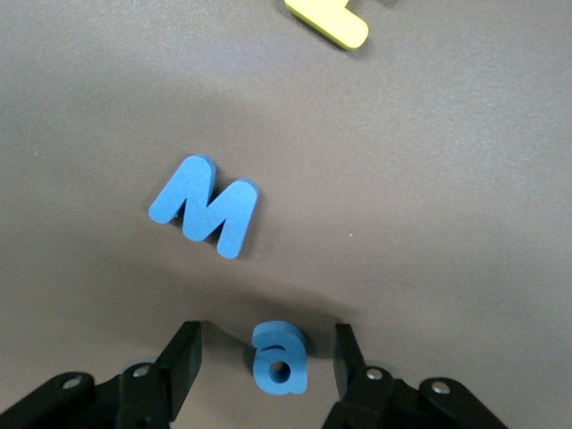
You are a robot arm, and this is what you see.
> What's the distance from my viewpoint to the point at [309, 293] in centimetres?
14.9 cm.
> Order the point at [113, 112] and the point at [362, 380] by distance to the camera: which is closest?
The point at [362, 380].
> Which lies at the greater depth: the point at [390, 223] or the point at [42, 405]?
The point at [390, 223].
> depth of the point at [192, 273]
Measure in centimetres.
14.8 cm.
